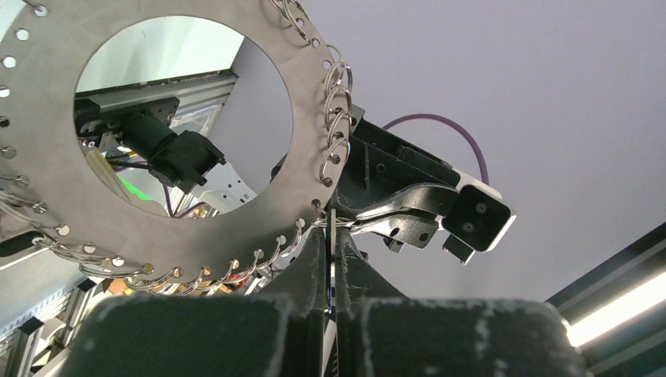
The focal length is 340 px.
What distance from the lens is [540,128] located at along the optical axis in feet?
2.263

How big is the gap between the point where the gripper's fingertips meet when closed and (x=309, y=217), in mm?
18

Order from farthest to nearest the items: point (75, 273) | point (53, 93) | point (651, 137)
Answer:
point (75, 273), point (651, 137), point (53, 93)

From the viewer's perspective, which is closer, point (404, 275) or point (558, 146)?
point (558, 146)

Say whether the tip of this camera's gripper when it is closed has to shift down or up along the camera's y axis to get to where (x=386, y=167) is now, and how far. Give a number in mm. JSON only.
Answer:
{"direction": "up", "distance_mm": 33}

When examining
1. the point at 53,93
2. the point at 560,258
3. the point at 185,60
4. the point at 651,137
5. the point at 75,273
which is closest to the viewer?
the point at 53,93

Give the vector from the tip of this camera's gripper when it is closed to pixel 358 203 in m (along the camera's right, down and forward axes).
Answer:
(0.014, -0.011, 0.033)

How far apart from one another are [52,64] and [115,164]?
0.492 metres

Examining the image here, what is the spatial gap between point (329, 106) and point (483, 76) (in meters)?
0.629

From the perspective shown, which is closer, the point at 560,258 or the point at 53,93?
the point at 53,93

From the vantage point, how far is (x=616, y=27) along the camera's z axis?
600 millimetres

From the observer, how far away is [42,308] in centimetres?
67.4

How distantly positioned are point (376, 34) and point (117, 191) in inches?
25.60

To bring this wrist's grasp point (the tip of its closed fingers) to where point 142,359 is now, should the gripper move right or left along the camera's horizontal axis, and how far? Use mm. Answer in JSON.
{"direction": "left", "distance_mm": 16}

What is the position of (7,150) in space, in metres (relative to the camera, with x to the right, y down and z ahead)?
(-0.128, -0.015, 0.131)

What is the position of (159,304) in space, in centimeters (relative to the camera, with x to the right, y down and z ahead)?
(-1.8, 1.2, 3.4)

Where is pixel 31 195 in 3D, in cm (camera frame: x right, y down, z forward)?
(-12.2, 0.2, 13.4)

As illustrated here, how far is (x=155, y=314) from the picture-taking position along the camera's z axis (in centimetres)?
3.3

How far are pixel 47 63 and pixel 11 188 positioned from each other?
0.168 feet

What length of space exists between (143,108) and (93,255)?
452mm

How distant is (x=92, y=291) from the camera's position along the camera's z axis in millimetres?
776

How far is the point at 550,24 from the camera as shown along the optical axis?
0.619m

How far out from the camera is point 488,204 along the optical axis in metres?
0.257

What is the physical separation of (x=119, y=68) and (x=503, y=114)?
2.229ft

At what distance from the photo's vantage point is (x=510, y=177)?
29.17 inches

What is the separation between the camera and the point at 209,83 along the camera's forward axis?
673mm

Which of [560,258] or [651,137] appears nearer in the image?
[651,137]
